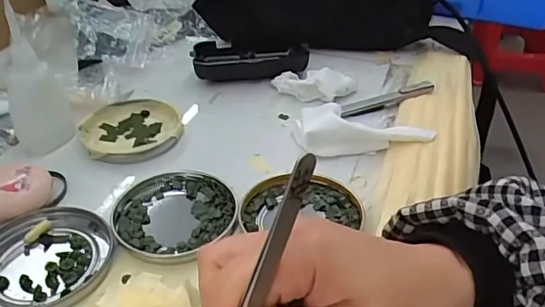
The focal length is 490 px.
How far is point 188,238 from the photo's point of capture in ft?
1.015

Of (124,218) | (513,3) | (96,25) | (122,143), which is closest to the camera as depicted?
(124,218)

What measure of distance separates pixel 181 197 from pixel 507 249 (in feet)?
0.686

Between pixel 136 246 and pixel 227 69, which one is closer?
pixel 136 246

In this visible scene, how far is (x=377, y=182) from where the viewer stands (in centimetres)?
35.0

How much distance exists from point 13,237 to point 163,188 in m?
0.098

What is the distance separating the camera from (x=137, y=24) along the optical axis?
52.7 cm

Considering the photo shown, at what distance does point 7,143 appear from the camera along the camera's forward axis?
1.273 feet

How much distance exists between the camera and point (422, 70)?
49.7 centimetres

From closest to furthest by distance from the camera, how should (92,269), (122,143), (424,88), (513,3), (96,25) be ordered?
(92,269)
(122,143)
(424,88)
(96,25)
(513,3)

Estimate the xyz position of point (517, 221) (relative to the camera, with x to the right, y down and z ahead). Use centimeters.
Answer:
(10.7, 3.0, 21.5)

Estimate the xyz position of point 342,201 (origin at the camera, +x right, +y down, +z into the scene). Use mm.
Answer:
(47, 32, 327)

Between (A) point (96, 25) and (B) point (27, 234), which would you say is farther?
(A) point (96, 25)

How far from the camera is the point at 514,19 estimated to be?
588 mm

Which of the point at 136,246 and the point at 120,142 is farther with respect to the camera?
the point at 120,142

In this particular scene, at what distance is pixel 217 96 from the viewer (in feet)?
1.500

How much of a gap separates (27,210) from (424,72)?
0.377 meters

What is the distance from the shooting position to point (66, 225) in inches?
12.50

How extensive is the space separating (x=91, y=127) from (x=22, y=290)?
0.164 meters

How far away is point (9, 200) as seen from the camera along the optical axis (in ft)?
1.019

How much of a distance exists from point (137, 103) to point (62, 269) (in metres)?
0.181

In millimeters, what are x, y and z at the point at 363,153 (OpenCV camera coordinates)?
(71, 0, 381)

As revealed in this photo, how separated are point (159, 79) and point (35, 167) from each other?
180 mm
